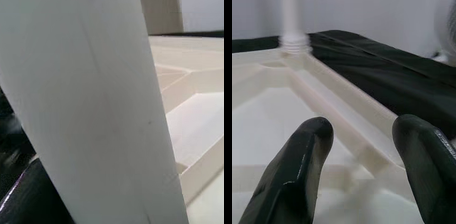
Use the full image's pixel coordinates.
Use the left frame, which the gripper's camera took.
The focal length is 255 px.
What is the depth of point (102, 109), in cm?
5.7
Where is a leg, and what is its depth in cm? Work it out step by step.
Position in the image: (85, 111)
Edge pixels: (28, 137), (155, 70)
Size in the image = √((155 - 28)² + (137 - 70)²) = 144 px
Physical size ≈ 3.5 cm
Depth = focal length × physical size / size in the image = 255 × 3.5 / 144 = 6.2 cm
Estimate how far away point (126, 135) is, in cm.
6.0
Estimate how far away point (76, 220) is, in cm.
7.0
